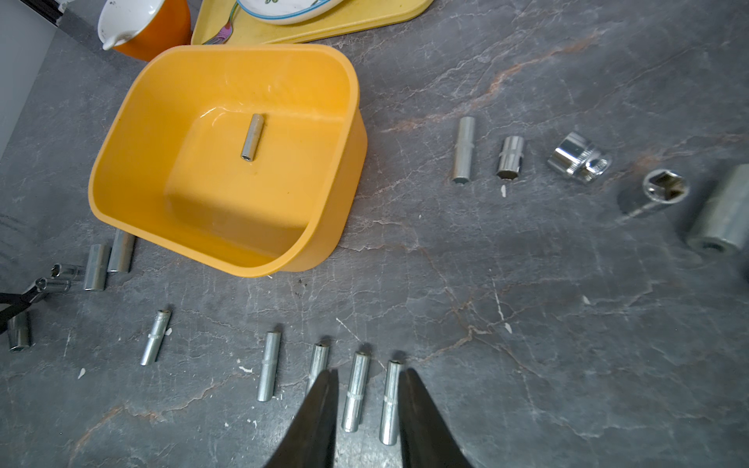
If the gripper must move away from the long steel socket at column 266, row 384, should it shift left or right in this view?
Right
Which gripper side, left or right, should face the long steel socket for a sideways push, as the camera sees it?
Left
